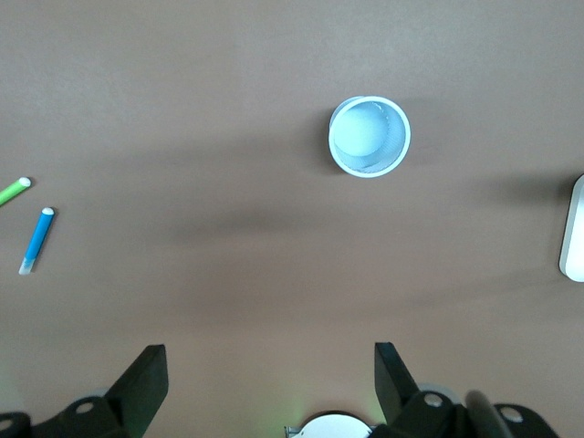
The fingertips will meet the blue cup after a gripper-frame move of 117 millimetres right, 139 millimetres up and 331 millimetres forward.
